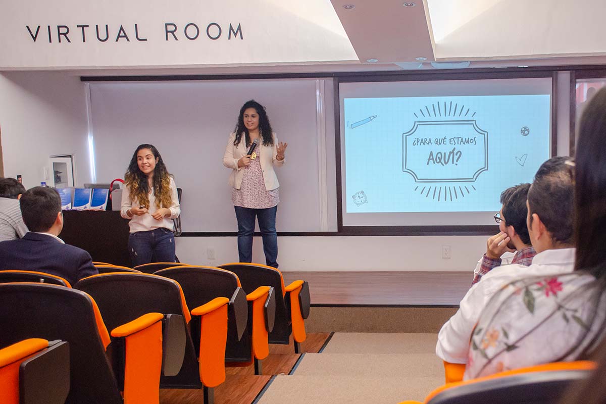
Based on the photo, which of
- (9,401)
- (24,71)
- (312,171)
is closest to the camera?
(9,401)

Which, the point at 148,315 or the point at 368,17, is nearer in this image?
the point at 148,315

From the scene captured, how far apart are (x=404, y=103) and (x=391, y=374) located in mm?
3411

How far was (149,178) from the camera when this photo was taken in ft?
15.1

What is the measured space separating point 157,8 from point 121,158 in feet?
7.20

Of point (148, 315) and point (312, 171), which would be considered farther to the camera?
point (312, 171)

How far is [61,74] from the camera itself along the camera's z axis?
601 centimetres

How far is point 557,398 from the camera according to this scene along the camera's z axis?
74 cm

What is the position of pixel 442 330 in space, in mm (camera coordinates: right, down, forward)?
(349, 320, 1441)

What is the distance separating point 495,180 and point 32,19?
4693 millimetres

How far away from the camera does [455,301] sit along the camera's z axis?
4.83 metres

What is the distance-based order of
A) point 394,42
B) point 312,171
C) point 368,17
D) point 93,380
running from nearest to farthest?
point 93,380, point 368,17, point 394,42, point 312,171

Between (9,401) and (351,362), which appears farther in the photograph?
(351,362)

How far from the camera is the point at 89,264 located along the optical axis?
2756 mm

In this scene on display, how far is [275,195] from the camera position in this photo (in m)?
5.84

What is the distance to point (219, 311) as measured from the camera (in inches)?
107

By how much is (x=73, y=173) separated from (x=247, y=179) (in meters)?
1.93

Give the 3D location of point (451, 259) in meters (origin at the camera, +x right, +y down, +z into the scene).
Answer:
(1.57, 0.60, 6.09)

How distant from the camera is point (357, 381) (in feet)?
9.46

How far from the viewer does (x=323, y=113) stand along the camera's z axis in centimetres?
622

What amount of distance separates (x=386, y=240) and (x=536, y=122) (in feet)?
6.45

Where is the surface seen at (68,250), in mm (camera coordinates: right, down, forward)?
(-1105, 230, 2719)

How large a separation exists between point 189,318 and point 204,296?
1.21 feet
